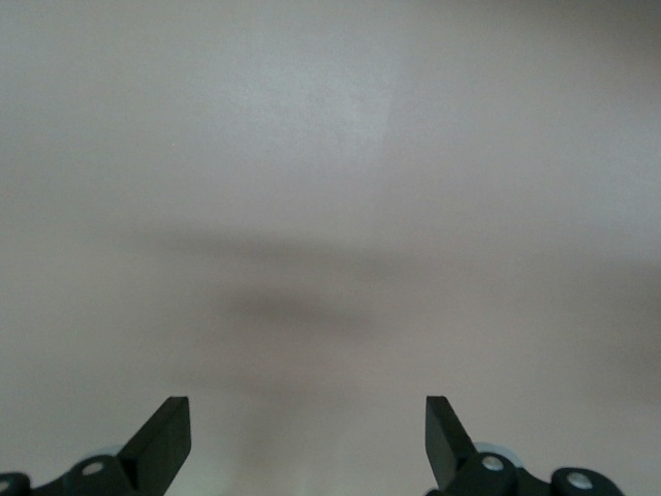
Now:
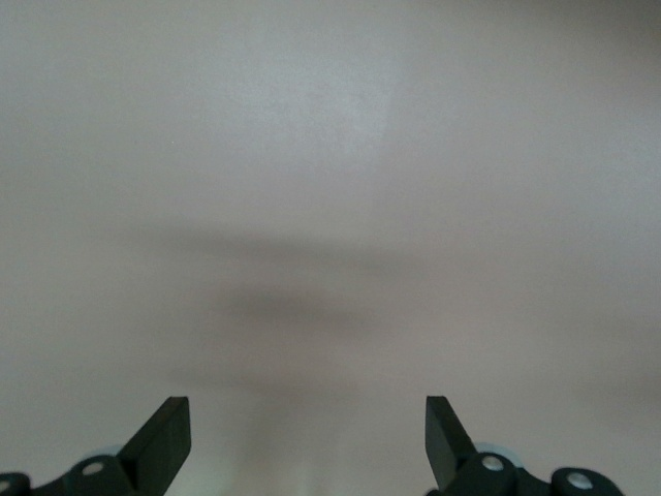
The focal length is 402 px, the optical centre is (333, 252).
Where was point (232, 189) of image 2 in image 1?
[233, 191]
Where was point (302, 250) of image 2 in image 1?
[302, 252]
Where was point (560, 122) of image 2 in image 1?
[559, 125]
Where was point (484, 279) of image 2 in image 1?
[484, 281]
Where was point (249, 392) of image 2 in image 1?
[249, 394]
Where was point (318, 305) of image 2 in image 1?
[318, 307]
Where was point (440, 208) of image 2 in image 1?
[440, 210]
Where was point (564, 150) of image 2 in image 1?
[564, 153]
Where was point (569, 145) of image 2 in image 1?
[569, 148]
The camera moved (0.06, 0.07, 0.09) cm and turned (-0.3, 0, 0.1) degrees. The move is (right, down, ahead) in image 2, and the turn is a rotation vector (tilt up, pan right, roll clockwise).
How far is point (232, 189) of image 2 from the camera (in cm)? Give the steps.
In image 1: (233, 191)
Lens distortion: small
Without the rotation = (233, 191) rotated by (0.3, 0, -0.1) degrees = (233, 189)
Parallax in x = 233 - 232 = 1 px, too small to triangulate
Estimated depth ≈ 53.3 cm
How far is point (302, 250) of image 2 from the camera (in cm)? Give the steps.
In image 1: (302, 252)
Lens distortion: small
Without the rotation = (302, 252) rotated by (0.3, 0, -0.1) degrees = (302, 250)
Parallax in x = 302 - 302 = 0 px, too small to triangulate
Estimated depth ≈ 55.9 cm
